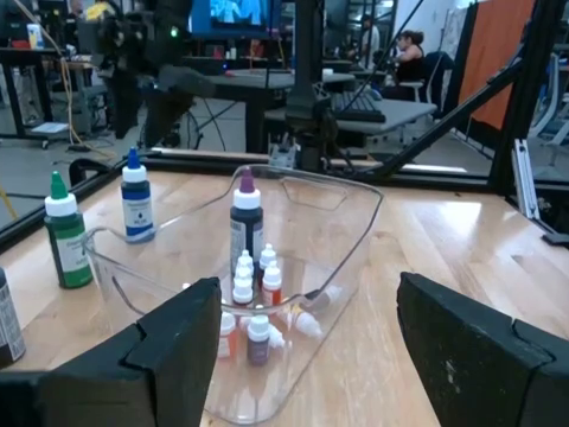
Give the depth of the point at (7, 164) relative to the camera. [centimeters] Roughly 282.1 cm from the viewpoint.
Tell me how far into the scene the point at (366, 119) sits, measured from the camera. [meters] Looks like 1.053 m.
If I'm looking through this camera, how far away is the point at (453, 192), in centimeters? Its depth is about 71.2 cm.
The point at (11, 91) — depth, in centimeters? About 317.9 cm from the camera.
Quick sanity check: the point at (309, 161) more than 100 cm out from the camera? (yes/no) No
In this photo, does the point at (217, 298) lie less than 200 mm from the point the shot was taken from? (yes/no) Yes
